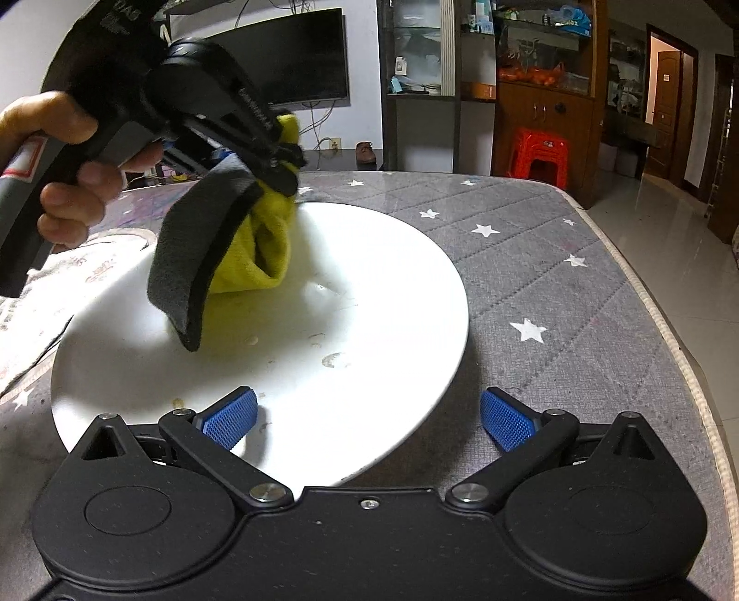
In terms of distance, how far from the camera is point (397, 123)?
1.823 meters

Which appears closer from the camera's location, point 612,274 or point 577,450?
point 577,450

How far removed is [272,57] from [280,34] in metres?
0.173

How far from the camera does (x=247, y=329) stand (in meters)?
0.196

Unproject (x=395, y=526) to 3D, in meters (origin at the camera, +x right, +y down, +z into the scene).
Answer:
(0.004, 0.036, 0.048)

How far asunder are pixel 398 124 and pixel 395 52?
0.468 m

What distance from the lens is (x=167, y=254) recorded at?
0.156m

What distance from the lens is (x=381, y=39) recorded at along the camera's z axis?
1340 mm

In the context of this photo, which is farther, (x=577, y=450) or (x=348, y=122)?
(x=348, y=122)

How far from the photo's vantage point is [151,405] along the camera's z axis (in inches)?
5.82

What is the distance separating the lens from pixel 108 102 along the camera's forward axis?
0.330ft

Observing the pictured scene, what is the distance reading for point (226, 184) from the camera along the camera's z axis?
16.8cm

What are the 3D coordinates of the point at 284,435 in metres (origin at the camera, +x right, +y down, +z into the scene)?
(-0.037, 0.056, 0.140)

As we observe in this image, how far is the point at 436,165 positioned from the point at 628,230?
4.574ft

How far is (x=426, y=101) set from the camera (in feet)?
5.577

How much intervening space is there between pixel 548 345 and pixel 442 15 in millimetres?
1799

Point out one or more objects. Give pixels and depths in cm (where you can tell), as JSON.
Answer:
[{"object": "yellow-grey cloth", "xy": [231, 250]}, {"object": "bowl", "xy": [370, 301], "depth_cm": 20.7}]

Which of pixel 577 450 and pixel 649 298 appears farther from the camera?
pixel 649 298
